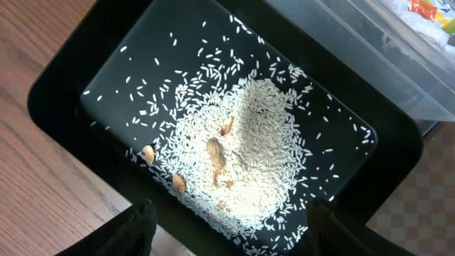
From the hand's current position, the black tray at (73, 67) is to the left.
Along the tool axis, the black tray at (73, 67) sits beyond the tool tip by 13 cm.
